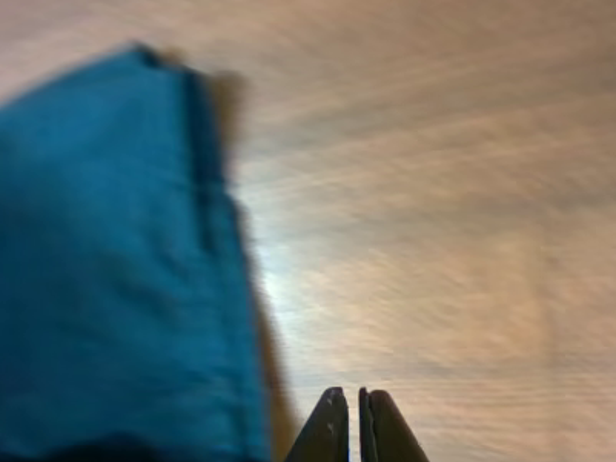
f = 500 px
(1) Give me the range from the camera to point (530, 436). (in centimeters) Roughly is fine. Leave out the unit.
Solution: 18
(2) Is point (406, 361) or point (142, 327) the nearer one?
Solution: point (406, 361)
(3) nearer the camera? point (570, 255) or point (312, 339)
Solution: point (570, 255)
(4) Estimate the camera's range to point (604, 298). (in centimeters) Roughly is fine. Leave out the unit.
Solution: 17
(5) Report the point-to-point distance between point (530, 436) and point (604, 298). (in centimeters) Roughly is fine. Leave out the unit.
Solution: 6
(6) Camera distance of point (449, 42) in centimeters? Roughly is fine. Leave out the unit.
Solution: 19
